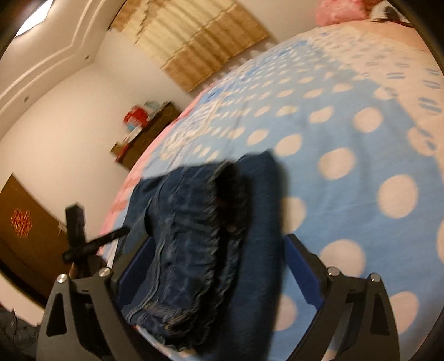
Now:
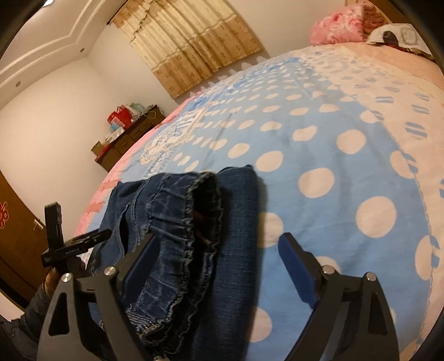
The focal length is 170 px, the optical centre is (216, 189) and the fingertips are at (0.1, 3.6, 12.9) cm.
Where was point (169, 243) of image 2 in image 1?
[194, 233]
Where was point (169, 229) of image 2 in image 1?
[194, 220]
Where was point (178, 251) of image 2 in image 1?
[202, 241]
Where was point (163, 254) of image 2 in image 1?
[188, 245]
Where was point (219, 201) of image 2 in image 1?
[241, 188]
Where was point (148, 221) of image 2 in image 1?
[171, 214]
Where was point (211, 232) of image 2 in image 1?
[236, 218]
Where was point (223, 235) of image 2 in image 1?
[248, 222]
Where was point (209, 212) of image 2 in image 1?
[233, 199]
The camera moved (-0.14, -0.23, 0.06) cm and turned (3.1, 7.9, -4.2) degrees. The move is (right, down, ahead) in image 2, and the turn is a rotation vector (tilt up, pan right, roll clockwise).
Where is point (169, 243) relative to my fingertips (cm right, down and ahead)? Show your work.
Same point in image 1: (194, 233)
Lens distortion: small
Without the rotation = (194, 233) rotated by (-3.1, -7.9, 4.2) degrees = (165, 242)
Parallax in x = 165 - 169 = -4 px, too small to triangulate
Depth by eye: about 13.2 cm
Right of the camera: about -3.9 cm
Down from the camera: about 4.4 cm
Offset = (right, down, depth) - fingertips = (-3.9, 4.4, 13.2) - (0.1, 3.6, 12.9) = (-4.0, 0.8, 0.3) cm
Between the fingers? maybe
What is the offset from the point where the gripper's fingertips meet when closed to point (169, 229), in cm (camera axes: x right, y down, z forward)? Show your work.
Same point in image 1: (194, 220)
Lens distortion: small
Without the rotation = (194, 220) rotated by (-3.1, -7.9, 4.2) degrees = (167, 228)
Parallax in x = 167 - 169 = -2 px, too small to triangulate
Depth by eye: about 13.3 cm
Right of the camera = (x - centre x) * depth / focal length = (169 - 216) * 13.3 / 170 = -3.7 cm
Down from the camera = (y - centre y) * depth / focal length = (229 - 189) * 13.3 / 170 = 3.1 cm
Offset = (right, down, depth) - fingertips = (-3.7, 3.1, 13.3) - (0.1, 3.6, 12.9) = (-3.8, -0.5, 0.4) cm
Between the fingers? maybe
